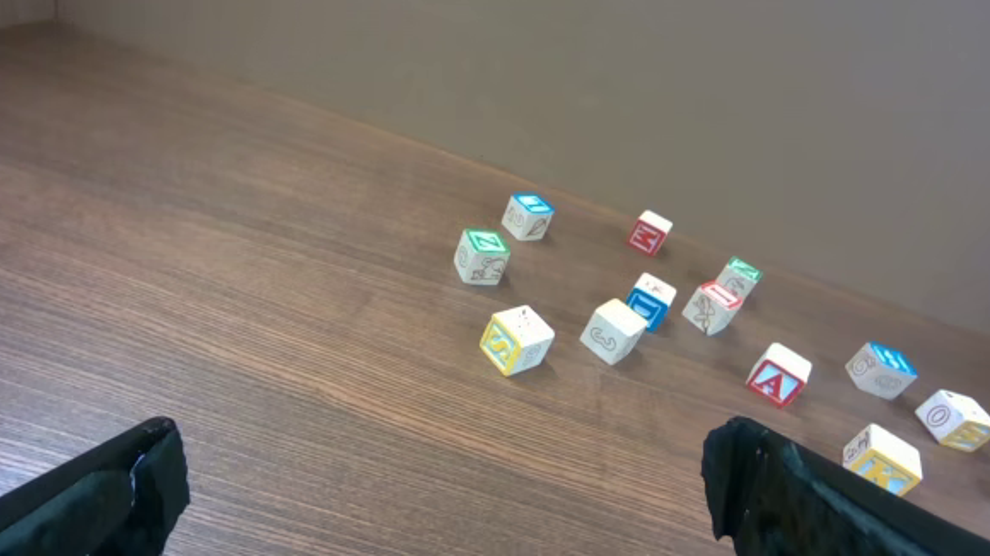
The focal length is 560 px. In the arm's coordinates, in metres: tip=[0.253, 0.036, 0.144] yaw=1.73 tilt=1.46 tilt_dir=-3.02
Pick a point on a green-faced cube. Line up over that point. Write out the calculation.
Green-faced cube: pixel (483, 249)
Where the gripper would land: below the image
Error right in the image ~ 0.058 m
Error up in the image ~ 0.277 m
Image right, in the arm's axes = (cos(yaw), sin(yaw)) = (cos(1.73), sin(1.73)) = (-0.159, 0.987)
Image up, in the arm's axes = (-sin(yaw), cos(yaw)) = (-0.987, -0.159)
Move = error right * image right + error up * image up = 0.058 * (-0.159, 0.987) + 0.277 * (-0.987, -0.159) = (-0.283, 0.013) m
Target = tip + move = (0.253, 0.036) + (-0.283, 0.013) = (-0.030, 0.049) m
Distance to move = sqrt((-0.283)**2 + 0.013**2) = 0.283 m
Lined up to begin with (within 0.02 m)? 0.283 >= 0.02, so no
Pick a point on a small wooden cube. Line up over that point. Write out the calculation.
Small wooden cube: pixel (883, 461)
Where the gripper would land: below the image
Error right in the image ~ 0.316 m
Error up in the image ~ 0.155 m
Image right, in the arm's axes = (cos(yaw), sin(yaw)) = (cos(1.73), sin(1.73)) = (-0.159, 0.987)
Image up, in the arm's axes = (-sin(yaw), cos(yaw)) = (-0.987, -0.159)
Move = error right * image right + error up * image up = 0.316 * (-0.159, 0.987) + 0.155 * (-0.987, -0.159) = (-0.203, 0.287) m
Target = tip + move = (0.253, 0.036) + (-0.203, 0.287) = (0.050, 0.323) m
Distance to move = sqrt((-0.203)**2 + 0.287**2) = 0.352 m
Lined up to begin with (within 0.02 m)? 0.352 >= 0.02, so no
